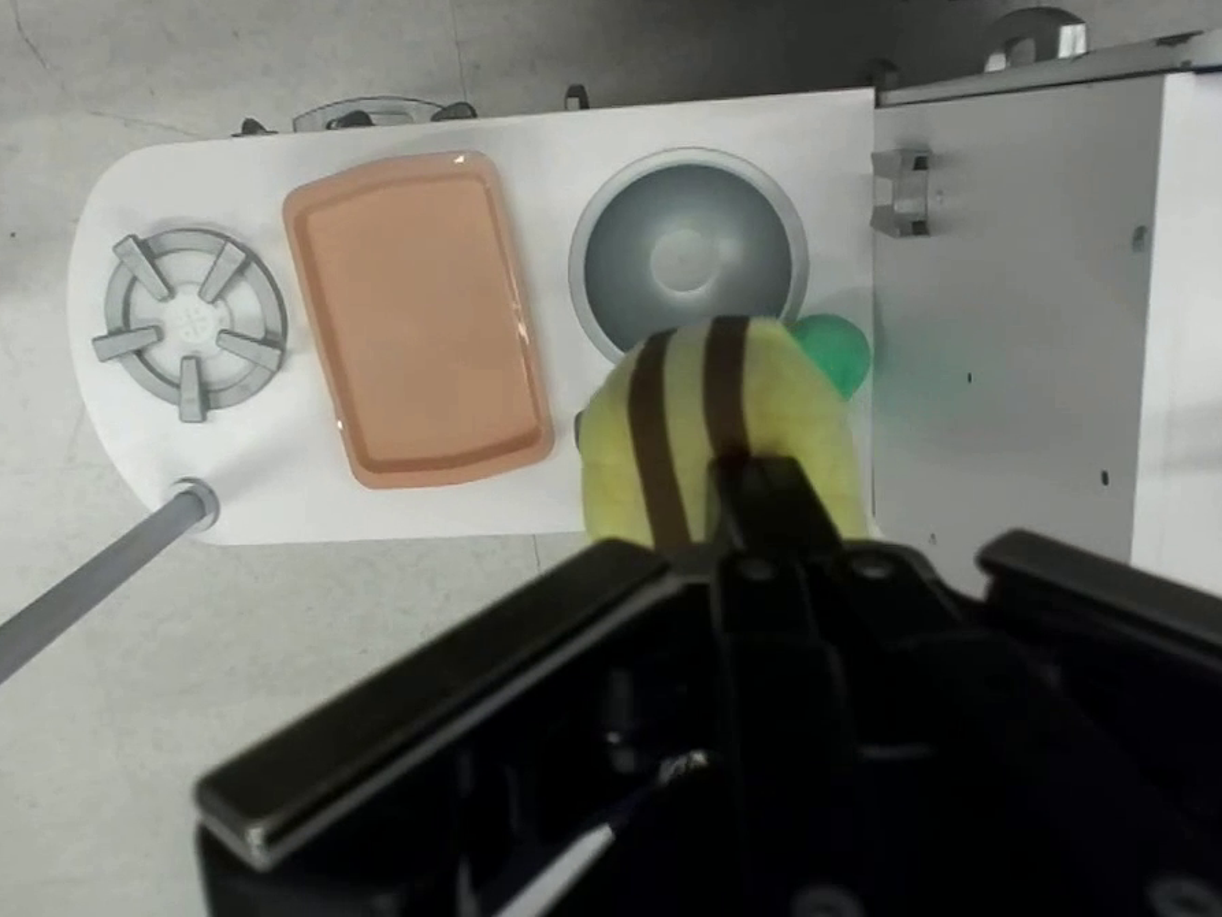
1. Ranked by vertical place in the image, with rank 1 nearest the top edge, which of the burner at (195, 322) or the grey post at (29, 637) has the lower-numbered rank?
the burner
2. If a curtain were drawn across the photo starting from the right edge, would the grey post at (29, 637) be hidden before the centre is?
no
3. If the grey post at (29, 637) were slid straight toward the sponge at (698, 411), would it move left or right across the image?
right
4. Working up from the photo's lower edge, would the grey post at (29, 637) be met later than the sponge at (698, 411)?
no
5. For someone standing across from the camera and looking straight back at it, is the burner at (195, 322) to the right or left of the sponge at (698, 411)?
right
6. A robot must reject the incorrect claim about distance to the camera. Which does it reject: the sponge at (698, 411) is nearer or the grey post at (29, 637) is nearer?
the grey post is nearer
